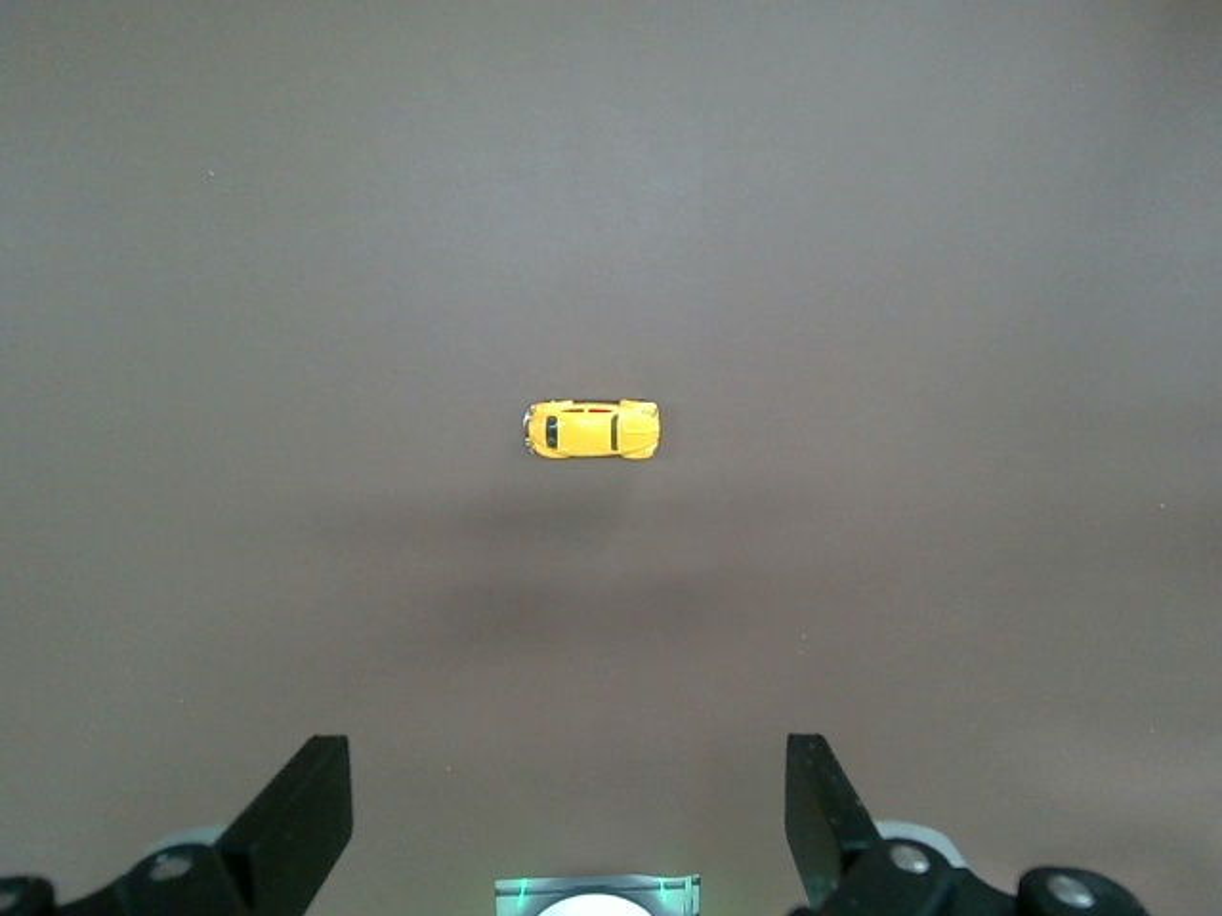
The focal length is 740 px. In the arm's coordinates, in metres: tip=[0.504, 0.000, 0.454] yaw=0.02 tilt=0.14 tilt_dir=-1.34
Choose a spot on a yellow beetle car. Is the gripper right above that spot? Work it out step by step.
Yellow beetle car: at (558, 428)
Spot straight below the gripper: (586, 421)
Gap right in the image: about -0.023 m
Gap up in the image: about -0.005 m
Image right, in the arm's axes = (cos(yaw), sin(yaw)) = (cos(0.02), sin(0.02)) = (1.000, 0.020)
Image up, in the arm's axes = (-sin(yaw), cos(yaw)) = (-0.020, 1.000)
Move = gap right * image right + gap up * image up = -0.023 * (1.000, 0.020) + (-0.005) * (-0.020, 1.000) = (-0.023, -0.005) m
Target = tip + move = (0.504, 0.000) + (-0.023, -0.005) = (0.481, -0.005) m
Length of the move = sqrt((-0.023)^2 + (-0.005)^2) = 0.024 m
Lined up (within 0.02 m)? 0.024 >= 0.02, so no
